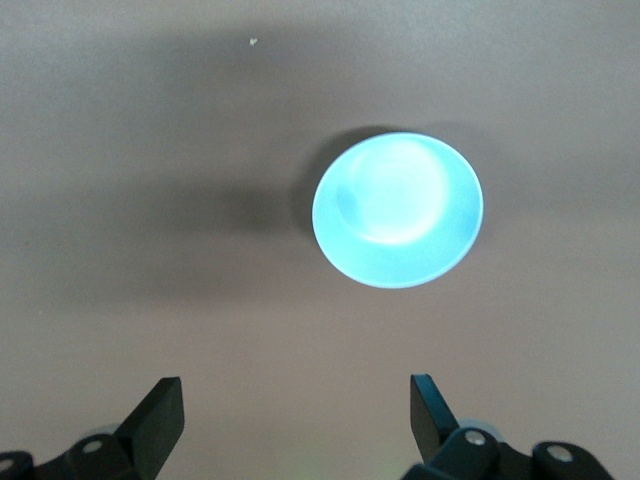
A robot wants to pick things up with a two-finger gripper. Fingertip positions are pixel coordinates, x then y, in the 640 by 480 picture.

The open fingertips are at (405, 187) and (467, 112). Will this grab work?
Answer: Yes

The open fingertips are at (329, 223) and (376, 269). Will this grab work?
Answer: No

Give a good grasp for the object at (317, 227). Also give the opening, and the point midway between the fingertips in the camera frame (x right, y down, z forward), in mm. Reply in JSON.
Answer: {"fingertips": [[395, 200], [485, 175]], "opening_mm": 68, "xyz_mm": [88, -40, 291]}

